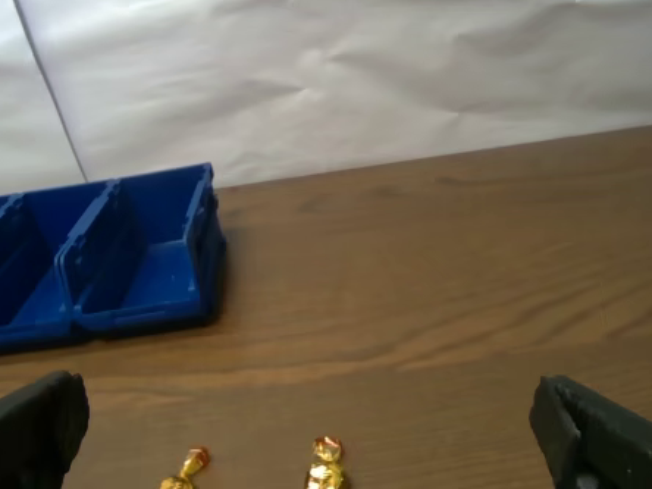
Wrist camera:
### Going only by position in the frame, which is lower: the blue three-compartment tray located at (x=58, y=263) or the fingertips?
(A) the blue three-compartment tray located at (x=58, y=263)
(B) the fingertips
(B) the fingertips

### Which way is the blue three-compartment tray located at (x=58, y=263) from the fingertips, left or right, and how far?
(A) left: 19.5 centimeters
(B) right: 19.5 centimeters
(A) left: 19.5 centimeters

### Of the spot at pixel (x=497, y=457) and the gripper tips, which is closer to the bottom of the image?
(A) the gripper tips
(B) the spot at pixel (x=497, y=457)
(B) the spot at pixel (x=497, y=457)

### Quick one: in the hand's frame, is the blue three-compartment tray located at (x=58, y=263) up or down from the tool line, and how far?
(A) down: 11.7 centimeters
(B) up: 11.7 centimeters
(A) down: 11.7 centimeters

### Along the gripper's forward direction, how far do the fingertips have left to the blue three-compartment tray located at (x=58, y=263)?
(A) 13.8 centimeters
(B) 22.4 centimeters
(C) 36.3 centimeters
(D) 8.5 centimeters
(B) 22.4 centimeters

